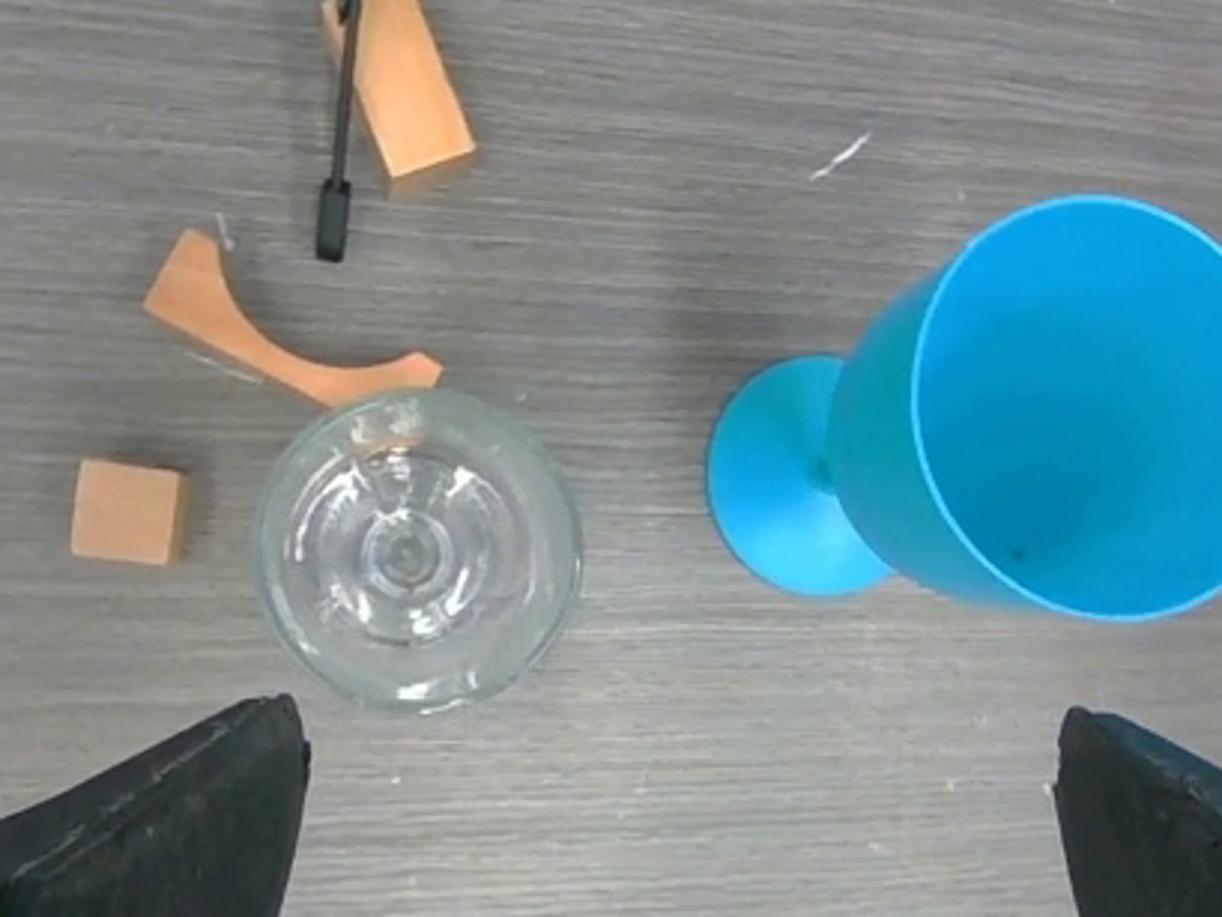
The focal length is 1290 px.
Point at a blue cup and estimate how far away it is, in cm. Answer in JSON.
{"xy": [1038, 458], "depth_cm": 33.0}
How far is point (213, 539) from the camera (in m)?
0.363
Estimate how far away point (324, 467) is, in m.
0.264
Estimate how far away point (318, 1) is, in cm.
36.8
